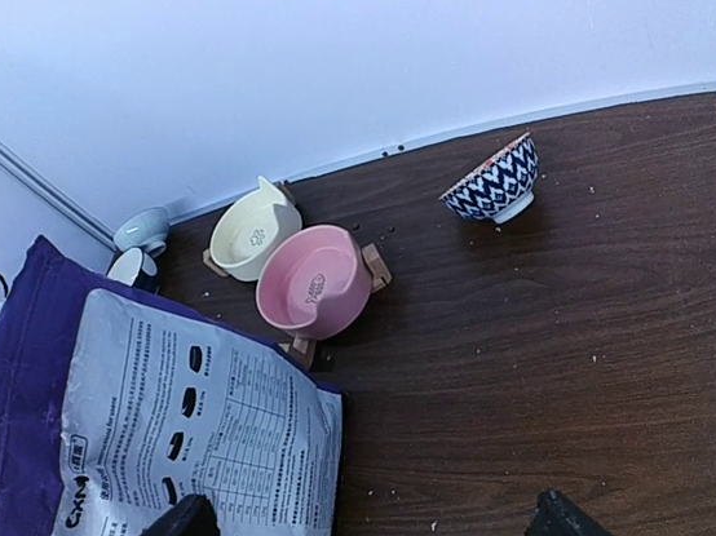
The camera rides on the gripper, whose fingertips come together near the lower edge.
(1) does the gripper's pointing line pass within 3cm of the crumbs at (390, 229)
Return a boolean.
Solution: False
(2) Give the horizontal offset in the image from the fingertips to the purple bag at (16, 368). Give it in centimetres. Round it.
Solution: Left by 17cm.
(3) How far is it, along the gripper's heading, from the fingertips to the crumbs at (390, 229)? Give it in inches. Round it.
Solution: About 17in.
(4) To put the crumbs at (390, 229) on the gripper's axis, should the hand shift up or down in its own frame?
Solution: Down.
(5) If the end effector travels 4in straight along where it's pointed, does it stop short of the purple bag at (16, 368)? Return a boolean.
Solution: False
